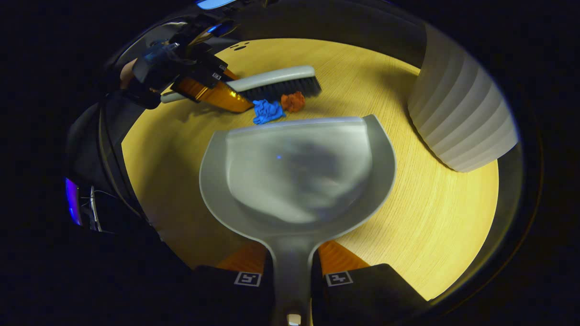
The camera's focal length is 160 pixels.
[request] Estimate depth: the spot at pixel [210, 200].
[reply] Looks like 132 millimetres.
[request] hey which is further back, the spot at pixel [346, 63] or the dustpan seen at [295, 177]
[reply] The spot at pixel [346, 63], by depth.
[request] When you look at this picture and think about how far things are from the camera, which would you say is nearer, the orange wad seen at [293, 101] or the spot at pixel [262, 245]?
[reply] The spot at pixel [262, 245].
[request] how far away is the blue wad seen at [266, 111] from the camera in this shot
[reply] Estimated at 200 millimetres.
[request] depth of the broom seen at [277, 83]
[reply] That's 181 millimetres.
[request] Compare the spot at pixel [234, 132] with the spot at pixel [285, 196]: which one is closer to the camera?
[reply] Pretty sure it's the spot at pixel [285, 196].
